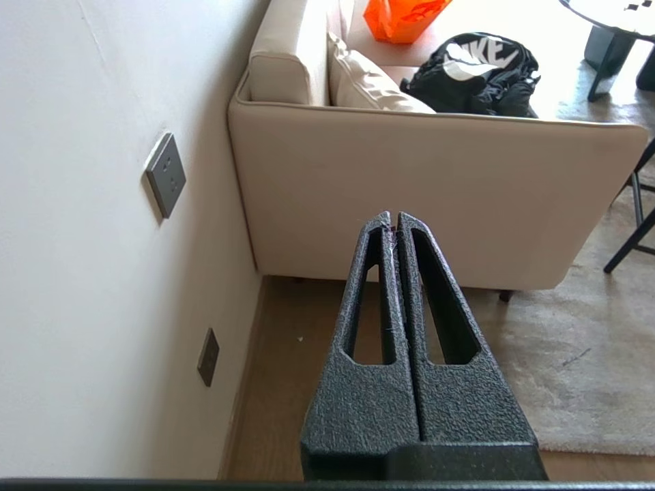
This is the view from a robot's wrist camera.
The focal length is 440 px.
The spot at (242, 196) vs the spot at (291, 94), which is nearer the lens? Use a full sentence. Between the spot at (242, 196) and the spot at (291, 94), the one more in the foreground is the spot at (291, 94).
The spot at (587, 353) vs the spot at (165, 462), which is nearer the lens? Use a full sentence. Between the spot at (587, 353) and the spot at (165, 462), the one more in the foreground is the spot at (165, 462).
The spot at (35, 173) vs the spot at (474, 211), which is nearer the lens? Use a full sentence. Between the spot at (35, 173) and the spot at (474, 211), the one more in the foreground is the spot at (35, 173).
